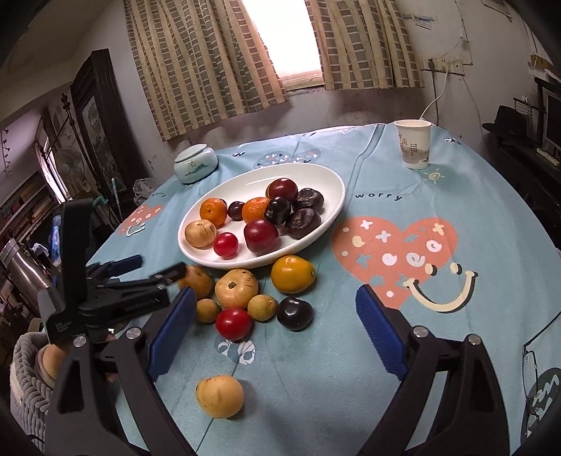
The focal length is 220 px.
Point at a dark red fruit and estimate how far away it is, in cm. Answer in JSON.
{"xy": [259, 233], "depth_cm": 23.9}
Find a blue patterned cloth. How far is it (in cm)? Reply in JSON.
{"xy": [318, 388], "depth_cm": 12.9}
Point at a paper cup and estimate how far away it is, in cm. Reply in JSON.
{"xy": [413, 133], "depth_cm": 28.5}
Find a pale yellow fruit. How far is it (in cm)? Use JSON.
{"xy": [219, 395], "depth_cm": 11.5}
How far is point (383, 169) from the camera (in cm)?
34.9
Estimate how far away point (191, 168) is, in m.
0.551
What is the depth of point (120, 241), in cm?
41.9
